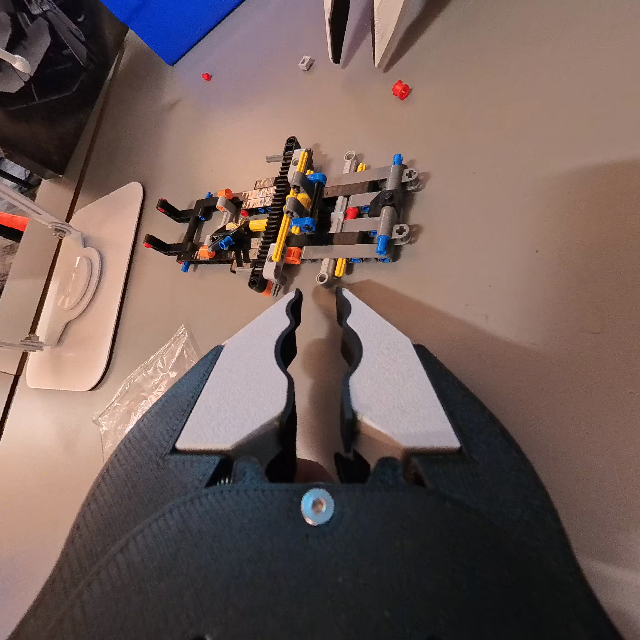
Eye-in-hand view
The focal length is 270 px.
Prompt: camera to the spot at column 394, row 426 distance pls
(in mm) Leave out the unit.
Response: 67

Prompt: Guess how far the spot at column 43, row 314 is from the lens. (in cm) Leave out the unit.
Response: 32.8

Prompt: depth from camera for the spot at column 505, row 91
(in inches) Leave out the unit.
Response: 5.5

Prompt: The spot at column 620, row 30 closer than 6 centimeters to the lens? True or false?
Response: False

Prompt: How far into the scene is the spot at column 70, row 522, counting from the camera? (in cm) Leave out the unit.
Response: 21.9

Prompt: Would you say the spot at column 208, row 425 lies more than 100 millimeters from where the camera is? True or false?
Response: False

